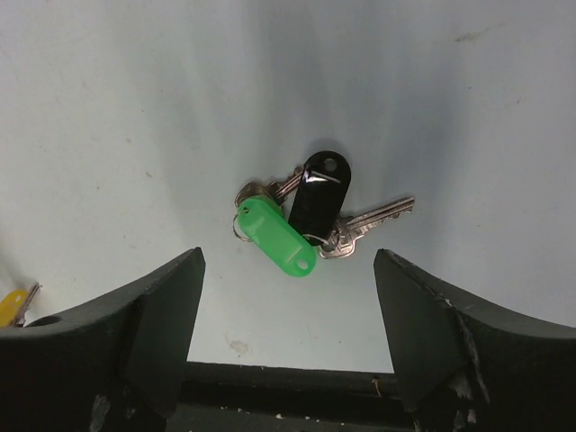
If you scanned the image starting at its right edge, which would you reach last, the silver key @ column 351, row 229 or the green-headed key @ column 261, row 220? the green-headed key
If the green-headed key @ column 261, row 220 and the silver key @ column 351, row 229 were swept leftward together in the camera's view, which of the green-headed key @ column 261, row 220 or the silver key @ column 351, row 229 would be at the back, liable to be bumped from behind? the silver key
